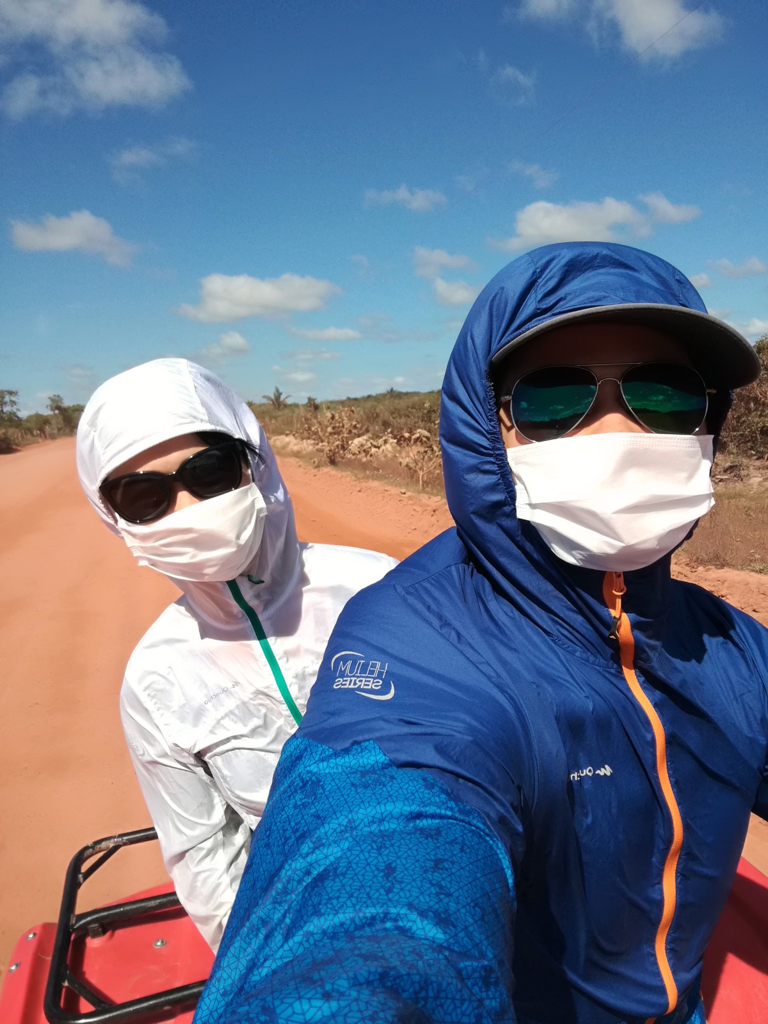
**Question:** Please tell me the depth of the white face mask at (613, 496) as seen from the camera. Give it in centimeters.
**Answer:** 47.9 cm

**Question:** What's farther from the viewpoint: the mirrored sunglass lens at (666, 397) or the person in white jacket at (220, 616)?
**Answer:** The person in white jacket

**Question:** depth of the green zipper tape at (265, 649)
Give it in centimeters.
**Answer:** 74.0 cm

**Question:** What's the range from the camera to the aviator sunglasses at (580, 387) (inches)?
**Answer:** 19.2 in

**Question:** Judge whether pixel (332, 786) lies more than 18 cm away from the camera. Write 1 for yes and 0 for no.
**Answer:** 1

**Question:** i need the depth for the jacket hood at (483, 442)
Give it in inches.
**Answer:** 19.5 in

